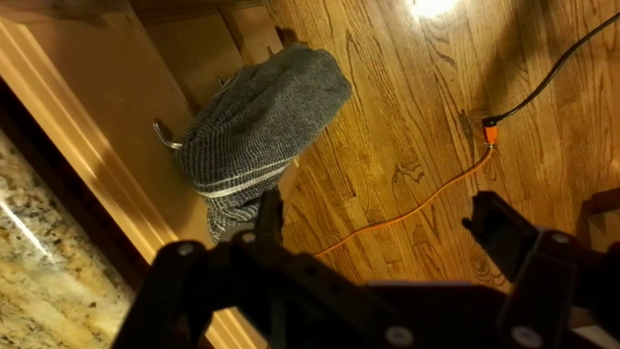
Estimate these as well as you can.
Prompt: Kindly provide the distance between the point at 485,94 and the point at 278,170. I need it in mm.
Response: Somewhere around 882 mm.

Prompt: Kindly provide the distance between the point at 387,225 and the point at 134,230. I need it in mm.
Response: Somewhere around 1106 mm.

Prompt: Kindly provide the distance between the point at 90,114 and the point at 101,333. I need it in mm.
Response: Somewhere around 135 mm.

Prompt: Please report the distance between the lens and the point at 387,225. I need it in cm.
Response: The camera is 126.8 cm from the point at 387,225.

